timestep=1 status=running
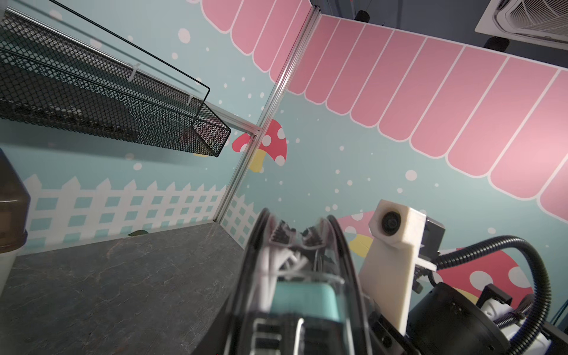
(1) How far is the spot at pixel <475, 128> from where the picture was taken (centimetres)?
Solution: 55.1cm
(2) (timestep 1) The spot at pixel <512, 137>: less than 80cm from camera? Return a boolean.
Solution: True
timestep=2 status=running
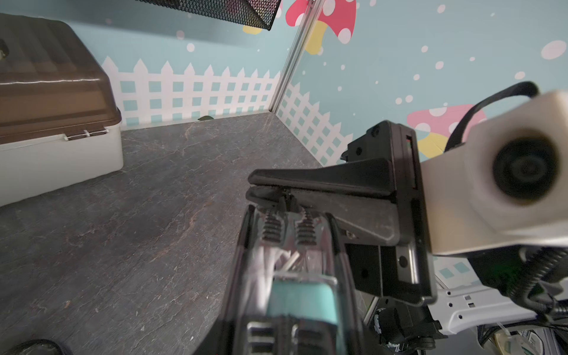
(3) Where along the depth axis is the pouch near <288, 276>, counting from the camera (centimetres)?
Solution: 6.3cm
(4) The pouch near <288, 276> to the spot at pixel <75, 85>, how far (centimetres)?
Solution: 42.0cm
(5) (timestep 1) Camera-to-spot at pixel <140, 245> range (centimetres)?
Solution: 58.3cm
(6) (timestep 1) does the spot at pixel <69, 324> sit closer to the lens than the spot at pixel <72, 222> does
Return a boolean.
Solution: True
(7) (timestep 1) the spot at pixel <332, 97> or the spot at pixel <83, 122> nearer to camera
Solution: The spot at pixel <83, 122>
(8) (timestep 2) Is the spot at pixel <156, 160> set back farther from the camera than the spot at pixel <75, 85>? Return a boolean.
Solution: True
